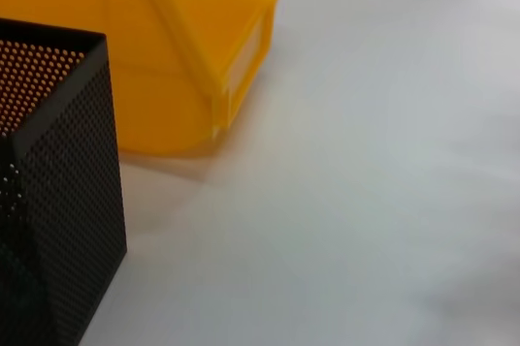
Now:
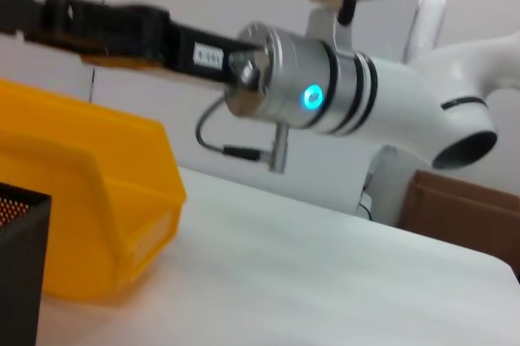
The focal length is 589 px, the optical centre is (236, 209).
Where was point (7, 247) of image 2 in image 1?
[57, 131]
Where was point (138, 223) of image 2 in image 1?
[220, 37]
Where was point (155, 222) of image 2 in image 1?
[247, 37]
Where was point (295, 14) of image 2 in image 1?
out of view
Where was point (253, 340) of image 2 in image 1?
[392, 182]
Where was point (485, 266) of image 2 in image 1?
out of view
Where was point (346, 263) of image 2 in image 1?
[490, 51]
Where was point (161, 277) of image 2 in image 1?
[259, 106]
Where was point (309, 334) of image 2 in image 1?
[463, 163]
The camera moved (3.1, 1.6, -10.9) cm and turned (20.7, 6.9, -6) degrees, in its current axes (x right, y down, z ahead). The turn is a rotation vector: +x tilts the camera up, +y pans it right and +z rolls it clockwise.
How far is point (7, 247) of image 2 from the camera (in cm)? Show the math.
Same point in image 1: (57, 131)
Lens distortion: small
Without the rotation = (57, 131) rotated by (-20.7, -6.9, 6) degrees = (-29, 324)
Shift in y = 324 - 247 = 77 px
Pixels from centre = 324 - 209 = 115 px
Depth = (focal length * move down - pixels from centre * move ahead) / shift = (589 * 1.6 - 115 * (-10.9)) / 77 = (942.4 - (-1253.5)) / 77 = 2195.9 / 77 = 28.5 cm
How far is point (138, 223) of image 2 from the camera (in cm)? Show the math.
Same point in image 1: (220, 37)
Lens distortion: small
Without the rotation = (220, 37) rotated by (-20.7, -6.9, 6) degrees = (156, 249)
Shift in y = 249 - 223 = 26 px
Pixels from centre = 249 - 209 = 40 px
Depth = (focal length * move down - pixels from centre * move ahead) / shift = (589 * 1.6 - 40 * (-10.9)) / 26 = (942.4 - (-436)) / 26 = 1378.4 / 26 = 53.0 cm
